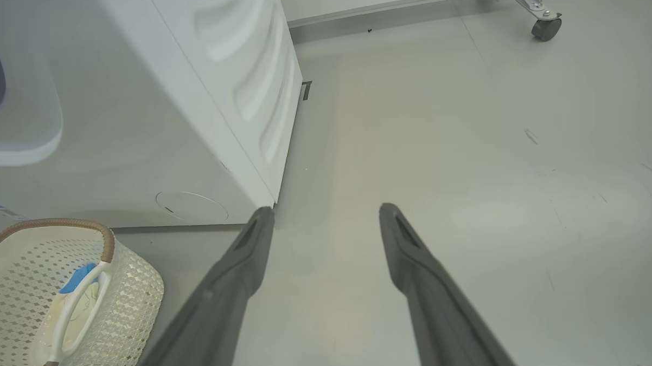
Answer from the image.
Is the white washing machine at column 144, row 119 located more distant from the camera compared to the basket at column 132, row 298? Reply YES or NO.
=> NO.
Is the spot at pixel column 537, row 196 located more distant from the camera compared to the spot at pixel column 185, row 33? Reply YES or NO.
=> YES.
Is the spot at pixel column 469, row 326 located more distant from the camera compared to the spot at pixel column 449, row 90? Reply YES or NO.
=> NO.
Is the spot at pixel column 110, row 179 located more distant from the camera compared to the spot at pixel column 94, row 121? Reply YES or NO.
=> YES.
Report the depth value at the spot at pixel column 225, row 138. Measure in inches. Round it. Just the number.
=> 14
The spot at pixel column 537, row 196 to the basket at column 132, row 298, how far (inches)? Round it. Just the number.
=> 25
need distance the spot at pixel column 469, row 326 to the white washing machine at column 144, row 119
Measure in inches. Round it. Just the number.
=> 13
